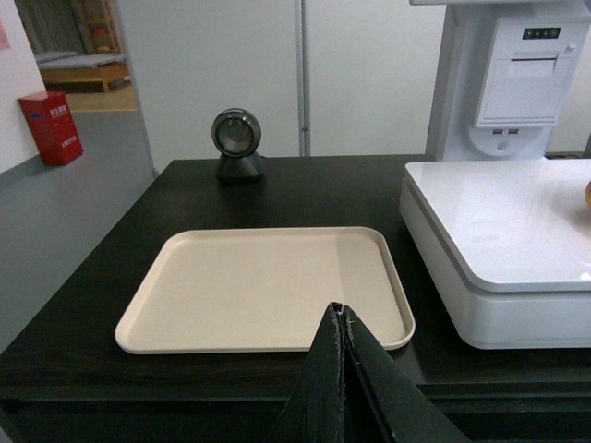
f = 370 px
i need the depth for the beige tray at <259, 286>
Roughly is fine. Roughly 45 centimeters.
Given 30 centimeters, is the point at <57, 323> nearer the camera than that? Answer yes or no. No.
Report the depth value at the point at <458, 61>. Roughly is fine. Roughly 56 centimeters.
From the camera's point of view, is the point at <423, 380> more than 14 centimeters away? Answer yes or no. Yes.
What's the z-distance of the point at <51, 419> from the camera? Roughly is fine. Roughly 36 centimeters.
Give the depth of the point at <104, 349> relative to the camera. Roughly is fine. Roughly 37 centimeters.
